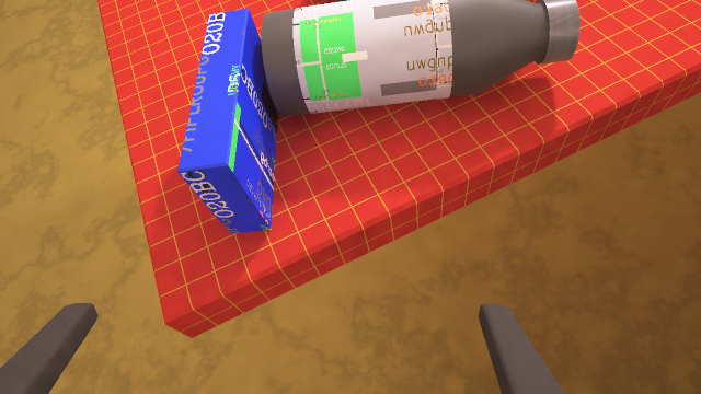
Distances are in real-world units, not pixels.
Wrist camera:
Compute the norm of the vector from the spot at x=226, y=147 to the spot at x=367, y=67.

0.075 meters.

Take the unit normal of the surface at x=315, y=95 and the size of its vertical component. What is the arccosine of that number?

87°.

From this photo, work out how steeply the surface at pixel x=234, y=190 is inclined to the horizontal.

90°.

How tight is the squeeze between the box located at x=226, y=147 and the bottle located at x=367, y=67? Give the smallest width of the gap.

0.006 meters.

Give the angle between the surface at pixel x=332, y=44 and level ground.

35°.

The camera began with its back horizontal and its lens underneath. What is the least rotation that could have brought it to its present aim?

32°.

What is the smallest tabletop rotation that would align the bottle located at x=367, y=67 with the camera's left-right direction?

1°.

